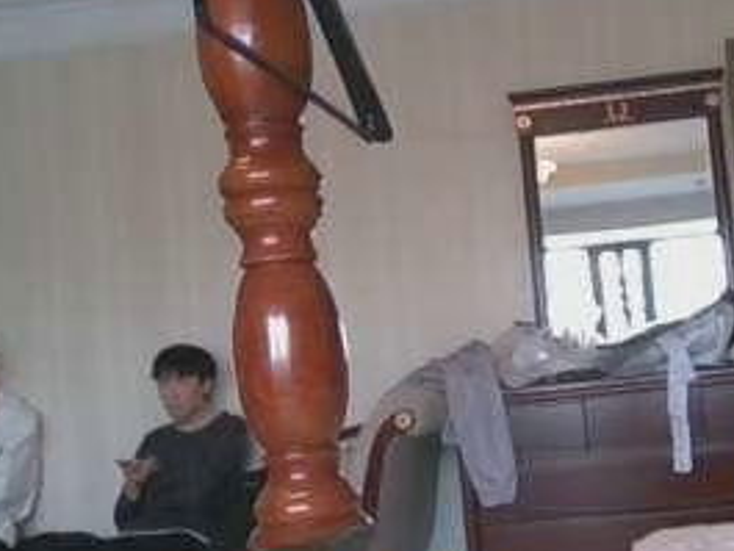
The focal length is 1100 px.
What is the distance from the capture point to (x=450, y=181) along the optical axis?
12.847ft

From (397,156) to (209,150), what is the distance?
70.8 cm

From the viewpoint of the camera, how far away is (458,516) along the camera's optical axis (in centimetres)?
376.3

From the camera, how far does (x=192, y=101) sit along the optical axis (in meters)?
4.207

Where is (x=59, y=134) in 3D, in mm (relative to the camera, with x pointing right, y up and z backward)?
(-1127, 527, -4355)

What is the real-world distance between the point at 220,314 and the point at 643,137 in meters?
1.650

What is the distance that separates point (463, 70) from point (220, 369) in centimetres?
137.9

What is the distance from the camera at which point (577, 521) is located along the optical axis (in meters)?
3.226

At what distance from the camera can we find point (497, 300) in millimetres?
3835

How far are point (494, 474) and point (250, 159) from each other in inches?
101.39

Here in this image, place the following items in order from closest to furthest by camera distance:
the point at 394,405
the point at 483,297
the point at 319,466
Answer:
the point at 319,466
the point at 394,405
the point at 483,297

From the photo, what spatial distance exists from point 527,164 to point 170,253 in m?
1.362

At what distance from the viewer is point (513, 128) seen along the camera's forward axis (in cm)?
386.7

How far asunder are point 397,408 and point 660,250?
113.9cm

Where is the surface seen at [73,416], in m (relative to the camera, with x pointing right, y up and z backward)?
(-1.056, -0.523, -4.240)

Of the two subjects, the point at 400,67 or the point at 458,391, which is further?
the point at 400,67

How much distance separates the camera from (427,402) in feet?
10.638

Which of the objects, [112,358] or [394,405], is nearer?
[394,405]

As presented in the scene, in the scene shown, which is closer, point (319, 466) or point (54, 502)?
point (319, 466)

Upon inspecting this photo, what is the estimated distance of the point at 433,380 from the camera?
11.147ft

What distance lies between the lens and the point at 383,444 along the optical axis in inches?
123.39

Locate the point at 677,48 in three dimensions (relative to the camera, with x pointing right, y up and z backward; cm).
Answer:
(108.7, 80.1, -372.8)

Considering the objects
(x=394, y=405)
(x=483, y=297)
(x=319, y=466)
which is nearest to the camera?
(x=319, y=466)
